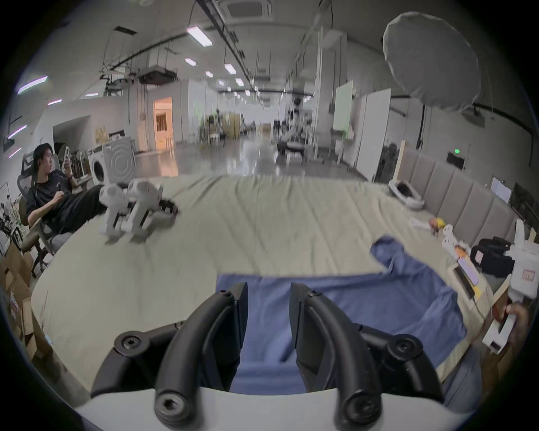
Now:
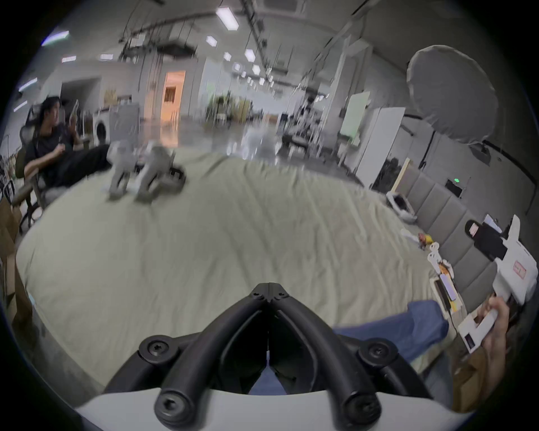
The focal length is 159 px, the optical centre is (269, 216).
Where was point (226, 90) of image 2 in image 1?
[214, 108]
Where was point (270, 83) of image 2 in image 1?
[256, 92]
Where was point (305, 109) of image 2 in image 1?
[293, 112]
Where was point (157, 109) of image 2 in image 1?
[151, 139]
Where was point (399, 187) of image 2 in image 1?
[400, 173]
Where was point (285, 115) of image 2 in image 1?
[277, 122]
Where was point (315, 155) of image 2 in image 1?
[313, 157]
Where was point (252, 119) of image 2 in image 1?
[246, 132]
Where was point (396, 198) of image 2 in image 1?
[399, 186]
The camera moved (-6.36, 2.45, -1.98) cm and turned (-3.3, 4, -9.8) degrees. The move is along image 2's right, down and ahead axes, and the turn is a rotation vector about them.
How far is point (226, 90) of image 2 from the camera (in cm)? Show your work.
Same point in image 1: (214, 108)
Lens distortion: too large to triangulate
Estimated depth ~ 506.1 cm
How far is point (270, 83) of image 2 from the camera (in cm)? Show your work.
Same point in image 1: (256, 92)
Lens distortion: too large to triangulate
Estimated depth ~ 497.0 cm
